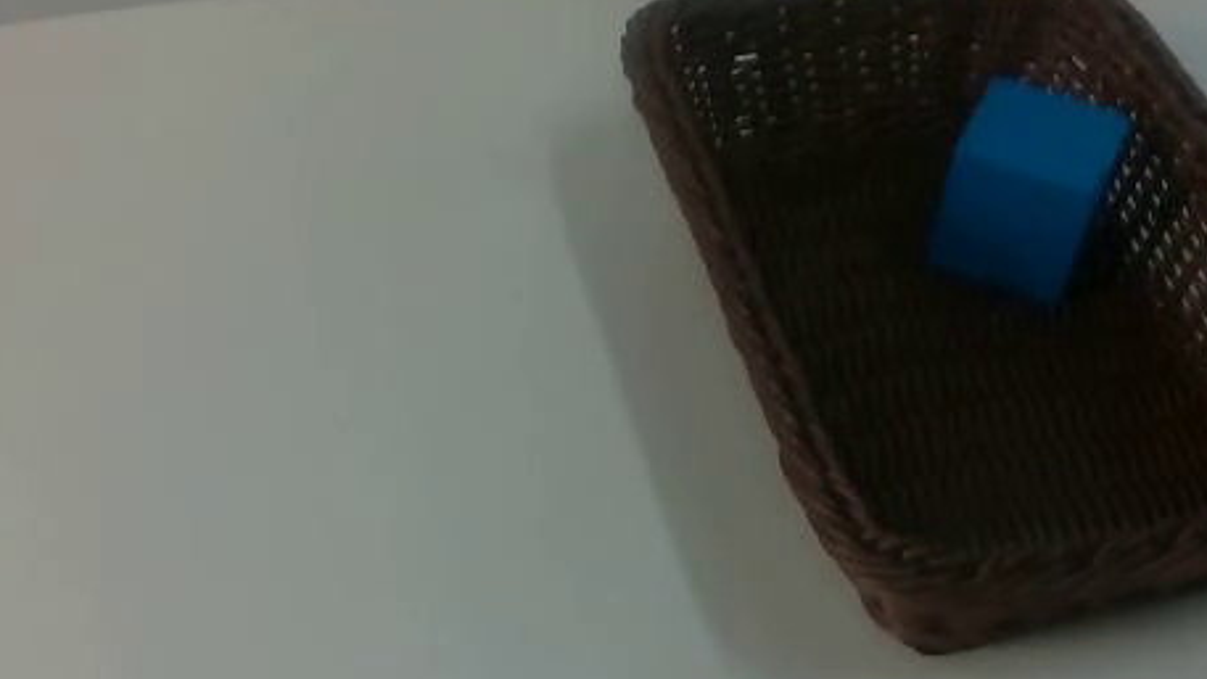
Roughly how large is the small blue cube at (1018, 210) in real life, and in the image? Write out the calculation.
Physical size ≈ 6.7 cm
Edge pixels: (993, 284), (1058, 94)
Size in pixels = √((1058 − 993)² + (284 − 94)²) = 201 px
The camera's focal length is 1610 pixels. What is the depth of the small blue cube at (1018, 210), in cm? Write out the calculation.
Depth = focal length × physical size / size in pixels = 1610 × 6.7 / 201 = 53.7 cm
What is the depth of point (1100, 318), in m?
0.576
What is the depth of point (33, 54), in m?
0.683
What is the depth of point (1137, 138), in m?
0.580
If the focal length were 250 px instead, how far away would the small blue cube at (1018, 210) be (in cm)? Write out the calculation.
Depth = focal length × physical size / size in pixels = 250 × 6.7 / 201 = 8.3 cm
